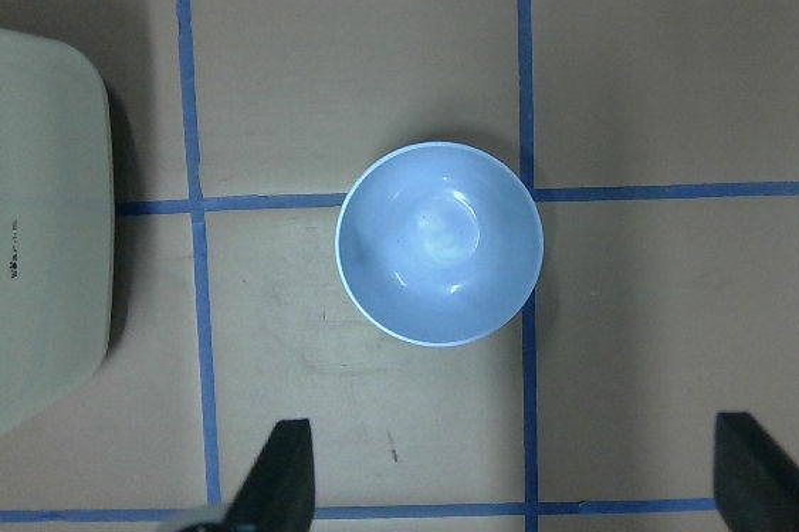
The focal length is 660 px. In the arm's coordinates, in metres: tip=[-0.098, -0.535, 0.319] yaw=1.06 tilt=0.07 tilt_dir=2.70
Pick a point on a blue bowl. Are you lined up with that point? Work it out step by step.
Blue bowl: at (440, 227)
Going straight down, the gripper lands at: (481, 255)
Error right in the image ≈ -0.029 m
Error up in the image ≈ 0.021 m
Image right, in the arm's axes = (cos(yaw), sin(yaw)) = (cos(1.06), sin(1.06)) = (0.489, 0.872)
Image up, in the arm's axes = (-sin(yaw), cos(yaw)) = (-0.872, 0.489)
Move = error right · image right + error up · image up = -0.029 · (0.489, 0.872) + 0.021 · (-0.872, 0.489) = (-0.032, -0.015) m
New position = tip + move = (-0.098, -0.535) + (-0.032, -0.015) = (-0.130, -0.550) m
Length of the move = √((-0.032)² + (-0.015)²) = 0.035 m
Lined up (within 0.02 m)? 0.035 ≥ 0.02, so no
